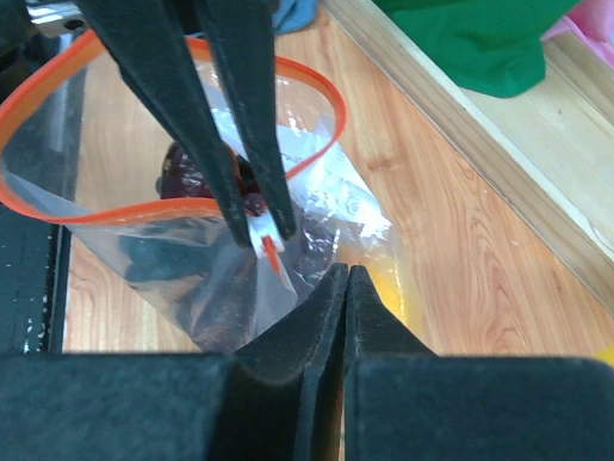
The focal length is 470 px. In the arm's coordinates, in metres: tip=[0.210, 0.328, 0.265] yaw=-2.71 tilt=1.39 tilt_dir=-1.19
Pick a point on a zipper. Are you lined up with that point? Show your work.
Zipper: at (122, 215)
Where the gripper would land if lowered straight down: (272, 395)
Error right in the image ≈ -0.079 m
Error up in the image ≈ 0.029 m
Image right, in the arm's axes = (cos(yaw), sin(yaw)) = (cos(-2.71), sin(-2.71)) = (-0.908, -0.418)
Image up, in the arm's axes = (-sin(yaw), cos(yaw)) = (0.418, -0.908)
Move = error right × image right + error up × image up = -0.079 × (-0.908, -0.418) + 0.029 × (0.418, -0.908) = (0.084, 0.007) m
Goal = tip + move = (0.210, 0.328) + (0.084, 0.007) = (0.294, 0.335) m
Length of the move = √(0.084² + 0.007²) = 0.084 m
Lined up (within 0.02 m)? 0.084 ≥ 0.02, so no
